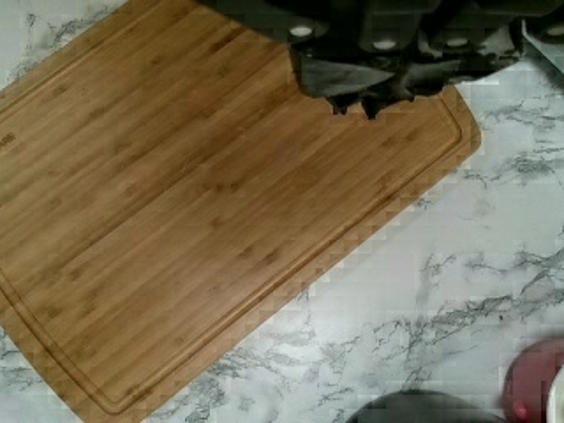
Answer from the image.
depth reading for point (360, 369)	44.8 cm
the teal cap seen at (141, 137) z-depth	Not in view
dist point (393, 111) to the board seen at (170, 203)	20.5 cm
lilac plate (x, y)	No lilac plate visible
